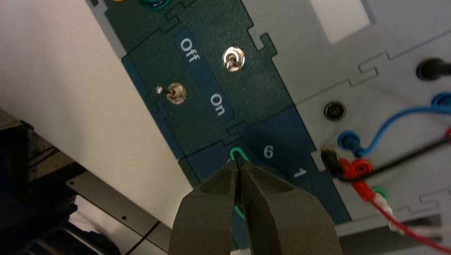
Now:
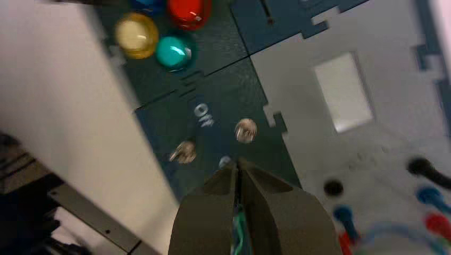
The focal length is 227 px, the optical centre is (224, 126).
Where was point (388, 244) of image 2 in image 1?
[404, 171]
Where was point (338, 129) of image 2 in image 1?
[332, 41]
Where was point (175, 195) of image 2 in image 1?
[170, 144]
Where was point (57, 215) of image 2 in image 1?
[75, 202]
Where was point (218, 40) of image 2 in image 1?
out of view
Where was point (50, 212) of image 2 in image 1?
[70, 199]
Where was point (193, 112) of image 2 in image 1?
[178, 49]
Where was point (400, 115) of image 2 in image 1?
[402, 12]
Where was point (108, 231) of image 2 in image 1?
[124, 218]
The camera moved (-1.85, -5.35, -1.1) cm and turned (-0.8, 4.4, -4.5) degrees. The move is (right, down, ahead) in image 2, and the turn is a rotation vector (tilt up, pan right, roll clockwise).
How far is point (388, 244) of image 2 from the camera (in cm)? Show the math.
Same point in image 1: (404, 171)
Lens distortion: small
Corrected for the turn = (404, 171) rotated by (0.8, -4.4, 4.5) degrees = (373, 178)
Disparity in y = 178 − 244 = -66 px
Pixels from centre = 178 − 126 = 52 px
Depth = (focal length × move down − pixels from centre × move ahead) / disparity = (227 × (-5.35) − 52 × (-1.1)) / (-66) = (-1214.45 − (-57.2)) / (-66) = -1157.25 / (-66) = 17.5 cm
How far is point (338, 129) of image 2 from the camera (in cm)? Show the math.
Same point in image 1: (332, 41)
Lens distortion: small
Corrected for the turn = (332, 41) rotated by (0.8, -4.4, 4.5) degrees = (318, 48)
Disparity in y = 48 − 129 = -81 px
Pixels from centre = 48 − 126 = -78 px
Depth = (focal length × move down − pixels from centre × move ahead) / disparity = (227 × (-5.35) − (-78) × (-1.1)) / (-81) = (-1214.45 − 85.8) / (-81) = -1300.25 / (-81) = 16.1 cm
